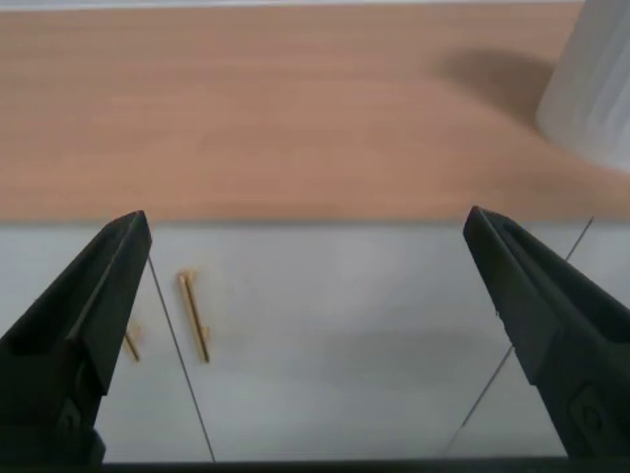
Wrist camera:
- point (x=145, y=406) z-depth: 62.2 centimetres
- the cabinet fronts located at (x=319, y=342) z-depth: 48.7 centimetres
- point (x=299, y=327) z-depth: 46.4 centimetres
- point (x=298, y=361) z-depth: 52.0 centimetres
- point (x=597, y=44) z-depth: 35.3 centimetres
- point (x=137, y=135) z-depth: 40.9 centimetres
